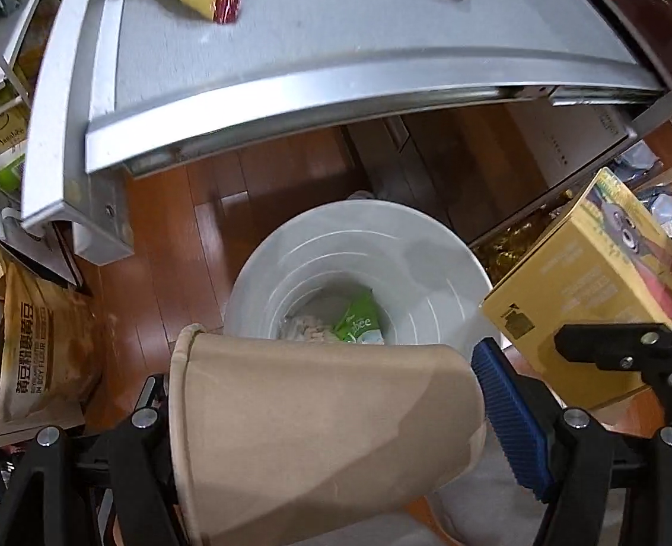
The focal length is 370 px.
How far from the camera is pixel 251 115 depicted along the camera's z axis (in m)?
0.112

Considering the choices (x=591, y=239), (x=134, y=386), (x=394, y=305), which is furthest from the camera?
(x=134, y=386)

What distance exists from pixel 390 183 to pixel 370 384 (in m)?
0.692

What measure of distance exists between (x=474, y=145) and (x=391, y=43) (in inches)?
13.30

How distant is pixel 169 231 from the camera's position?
0.817 meters

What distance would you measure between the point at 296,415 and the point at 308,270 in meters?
0.375

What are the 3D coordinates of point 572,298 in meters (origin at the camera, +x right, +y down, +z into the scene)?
(0.097, 0.012, 0.128)

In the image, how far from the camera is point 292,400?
0.079 meters

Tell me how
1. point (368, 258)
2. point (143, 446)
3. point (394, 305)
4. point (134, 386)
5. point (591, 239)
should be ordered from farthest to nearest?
point (134, 386), point (394, 305), point (368, 258), point (591, 239), point (143, 446)

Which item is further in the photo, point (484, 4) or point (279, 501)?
point (484, 4)

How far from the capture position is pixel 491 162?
0.411 m

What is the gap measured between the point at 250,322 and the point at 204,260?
0.514 metres

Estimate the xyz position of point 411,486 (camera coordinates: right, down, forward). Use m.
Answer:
(0.018, 0.055, 0.080)

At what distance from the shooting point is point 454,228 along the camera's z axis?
0.557 metres

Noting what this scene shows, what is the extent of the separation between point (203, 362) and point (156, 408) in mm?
20

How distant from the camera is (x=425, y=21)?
0.476 feet

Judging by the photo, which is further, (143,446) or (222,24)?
(222,24)

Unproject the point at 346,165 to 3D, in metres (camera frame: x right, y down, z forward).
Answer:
(0.025, -0.278, 0.920)

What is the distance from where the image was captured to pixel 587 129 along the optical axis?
25.5 centimetres

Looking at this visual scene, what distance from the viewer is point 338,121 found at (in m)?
0.149

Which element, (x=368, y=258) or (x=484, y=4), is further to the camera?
(x=368, y=258)

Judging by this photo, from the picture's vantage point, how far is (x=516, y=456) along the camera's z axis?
7.9 cm

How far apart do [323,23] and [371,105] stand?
0.150ft
